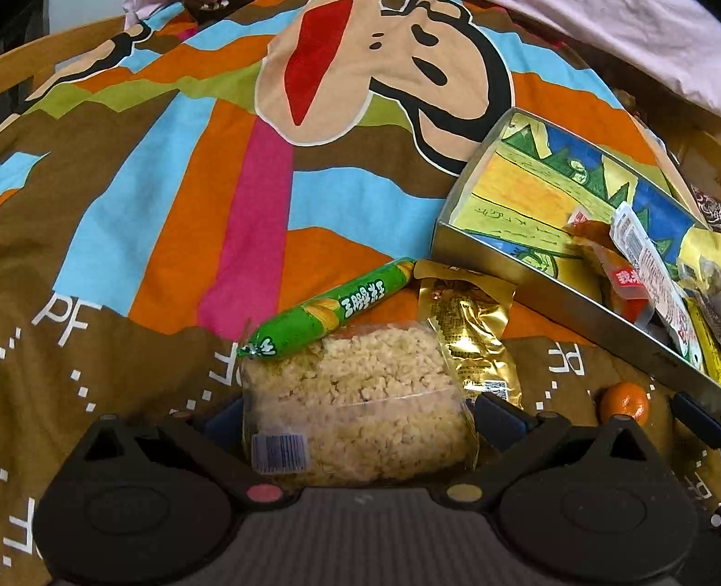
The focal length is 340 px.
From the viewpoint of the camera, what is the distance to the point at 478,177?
10.47 inches

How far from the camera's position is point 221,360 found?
139 millimetres

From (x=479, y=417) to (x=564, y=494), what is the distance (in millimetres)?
71

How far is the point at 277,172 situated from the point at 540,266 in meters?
0.197

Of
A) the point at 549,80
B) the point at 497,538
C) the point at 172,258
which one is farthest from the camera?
the point at 549,80

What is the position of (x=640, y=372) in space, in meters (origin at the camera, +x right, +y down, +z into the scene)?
(0.191, 0.051, 0.169)

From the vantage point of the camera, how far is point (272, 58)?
0.809 ft

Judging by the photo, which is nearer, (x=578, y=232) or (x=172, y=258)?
(x=172, y=258)

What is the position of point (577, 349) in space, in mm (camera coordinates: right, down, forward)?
(135, 33, 179)

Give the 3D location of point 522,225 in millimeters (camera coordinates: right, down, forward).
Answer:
(127, -55, 243)

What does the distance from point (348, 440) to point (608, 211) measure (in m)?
0.328

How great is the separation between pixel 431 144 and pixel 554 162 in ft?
0.476

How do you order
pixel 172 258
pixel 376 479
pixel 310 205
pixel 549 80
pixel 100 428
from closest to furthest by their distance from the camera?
pixel 100 428 < pixel 376 479 < pixel 172 258 < pixel 310 205 < pixel 549 80

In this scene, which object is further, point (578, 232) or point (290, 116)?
point (290, 116)

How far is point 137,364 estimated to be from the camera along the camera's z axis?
11.9 cm

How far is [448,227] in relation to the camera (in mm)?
193

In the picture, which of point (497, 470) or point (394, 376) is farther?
point (394, 376)

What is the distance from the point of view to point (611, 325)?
165 mm

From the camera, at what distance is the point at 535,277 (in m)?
0.179

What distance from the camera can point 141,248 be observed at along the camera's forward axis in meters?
0.154

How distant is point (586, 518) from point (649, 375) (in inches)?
7.91

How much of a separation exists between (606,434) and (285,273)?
160 millimetres

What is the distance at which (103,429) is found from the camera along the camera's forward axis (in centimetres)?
7.1
